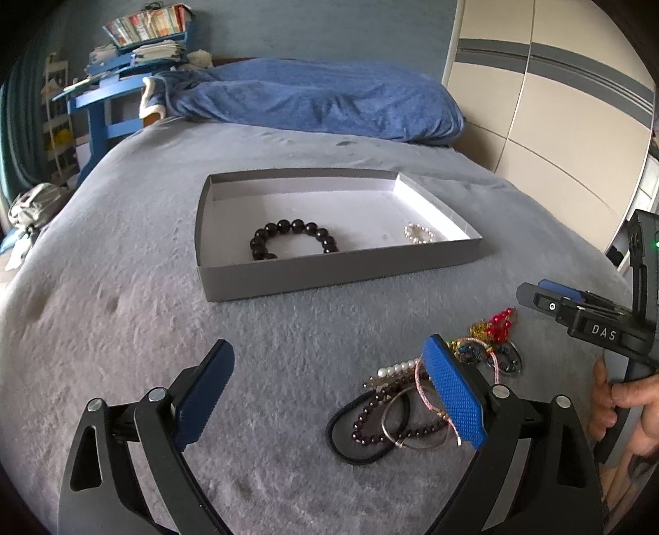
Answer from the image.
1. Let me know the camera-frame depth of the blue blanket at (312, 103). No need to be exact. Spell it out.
eighty-two centimetres
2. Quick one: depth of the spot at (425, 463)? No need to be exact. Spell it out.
eleven centimetres
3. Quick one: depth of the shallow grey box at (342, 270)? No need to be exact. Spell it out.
twenty centimetres
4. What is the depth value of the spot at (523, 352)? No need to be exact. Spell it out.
eighteen centimetres
